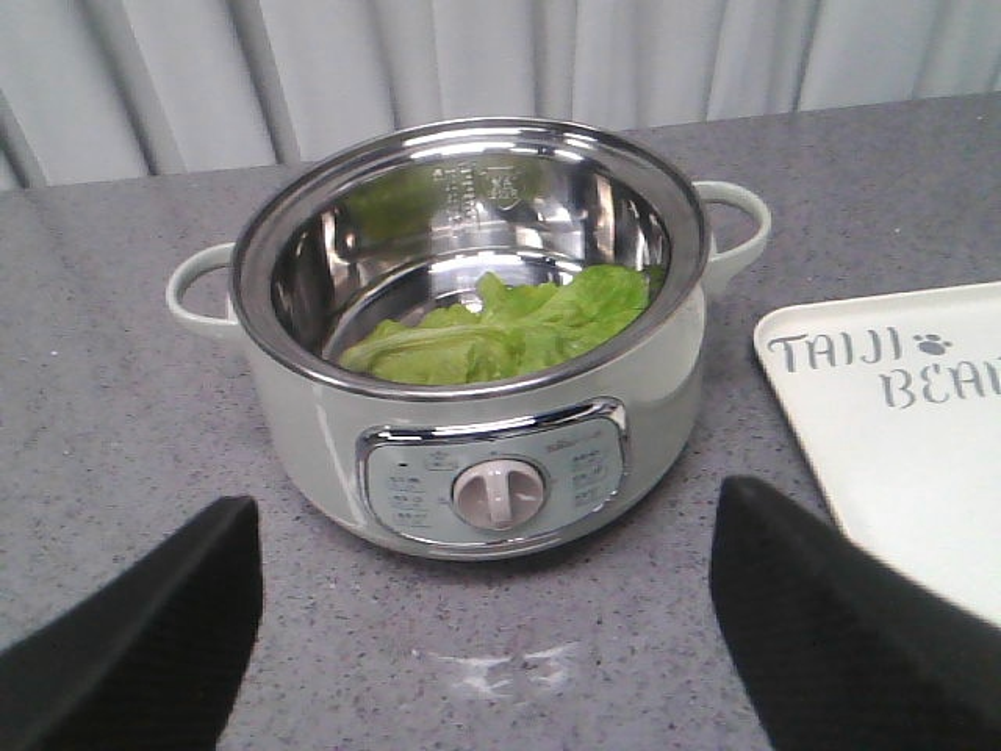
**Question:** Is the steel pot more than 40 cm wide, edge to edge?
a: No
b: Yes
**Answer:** a

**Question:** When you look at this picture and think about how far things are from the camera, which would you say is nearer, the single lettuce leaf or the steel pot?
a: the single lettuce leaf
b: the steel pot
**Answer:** b

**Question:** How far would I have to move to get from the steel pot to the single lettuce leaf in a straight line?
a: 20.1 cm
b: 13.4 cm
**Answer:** b

